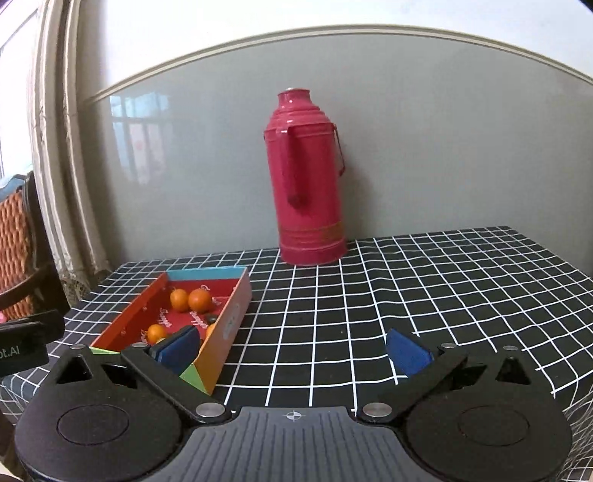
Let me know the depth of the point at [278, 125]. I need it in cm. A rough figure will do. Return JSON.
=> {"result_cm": 51}
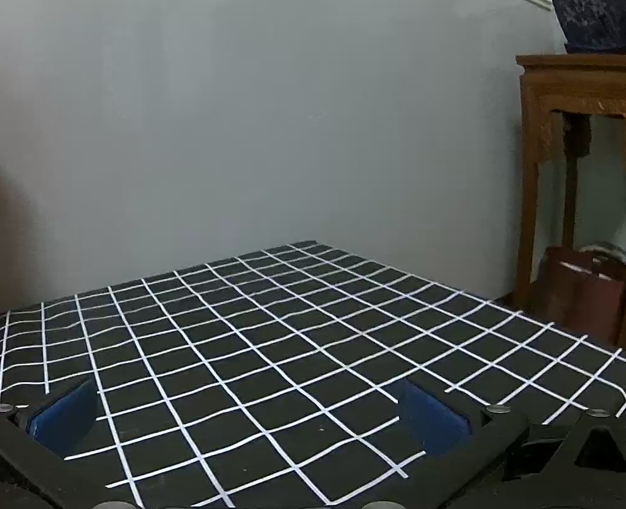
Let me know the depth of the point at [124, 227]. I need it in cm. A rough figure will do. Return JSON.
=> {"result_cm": 58}
